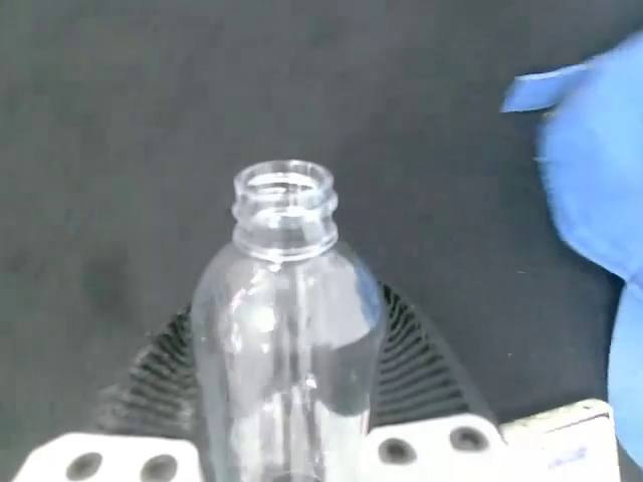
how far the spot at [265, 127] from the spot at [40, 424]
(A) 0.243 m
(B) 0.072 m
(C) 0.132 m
(C) 0.132 m
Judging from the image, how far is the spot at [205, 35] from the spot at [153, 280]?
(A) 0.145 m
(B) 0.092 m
(B) 0.092 m
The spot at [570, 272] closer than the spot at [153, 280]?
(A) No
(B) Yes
(A) No
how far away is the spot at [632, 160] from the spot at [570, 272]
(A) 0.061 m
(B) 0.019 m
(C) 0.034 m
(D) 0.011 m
(A) 0.061 m
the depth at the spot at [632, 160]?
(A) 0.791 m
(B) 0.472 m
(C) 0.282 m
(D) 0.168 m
(D) 0.168 m
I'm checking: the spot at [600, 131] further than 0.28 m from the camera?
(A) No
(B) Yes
(A) No
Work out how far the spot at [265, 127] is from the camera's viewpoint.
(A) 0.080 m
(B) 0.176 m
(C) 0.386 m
(B) 0.176 m
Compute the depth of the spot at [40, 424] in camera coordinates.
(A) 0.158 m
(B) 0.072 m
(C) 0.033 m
(A) 0.158 m
